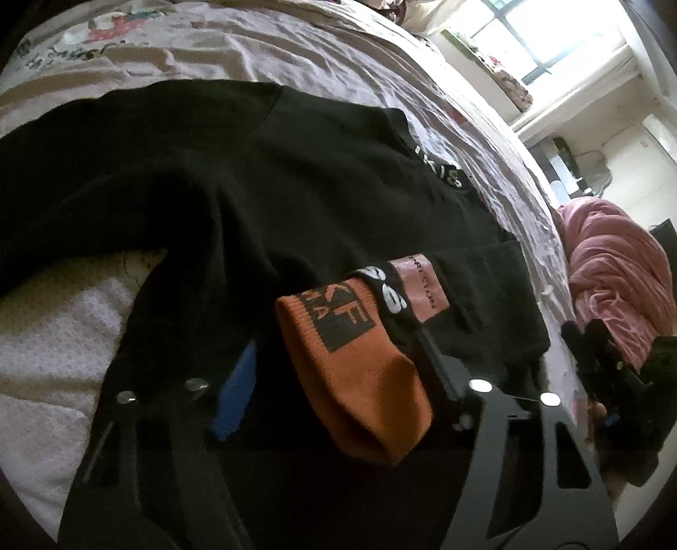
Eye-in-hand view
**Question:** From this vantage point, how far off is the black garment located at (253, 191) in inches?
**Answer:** about 5.1 in

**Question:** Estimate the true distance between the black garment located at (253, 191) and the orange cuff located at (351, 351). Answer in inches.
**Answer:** about 3.7 in

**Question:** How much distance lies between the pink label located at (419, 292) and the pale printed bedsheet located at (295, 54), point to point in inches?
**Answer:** about 11.7 in

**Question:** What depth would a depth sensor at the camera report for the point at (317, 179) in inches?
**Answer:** about 6.4 in

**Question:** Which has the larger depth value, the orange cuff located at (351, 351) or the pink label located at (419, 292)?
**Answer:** the pink label

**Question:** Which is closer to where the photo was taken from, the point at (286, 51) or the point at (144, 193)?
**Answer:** the point at (144, 193)

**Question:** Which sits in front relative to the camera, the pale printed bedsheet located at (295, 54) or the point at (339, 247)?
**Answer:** the point at (339, 247)

